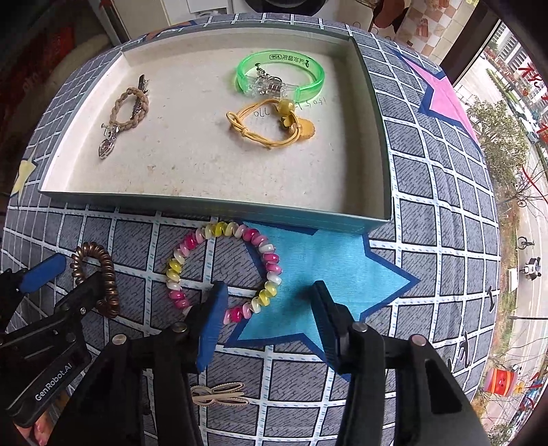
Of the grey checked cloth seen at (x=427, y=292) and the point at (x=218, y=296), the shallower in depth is the point at (x=218, y=296).
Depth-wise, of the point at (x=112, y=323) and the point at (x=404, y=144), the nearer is the point at (x=112, y=323).
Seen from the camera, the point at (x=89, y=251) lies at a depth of 12.0 cm.
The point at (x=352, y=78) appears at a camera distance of 14.3 cm.
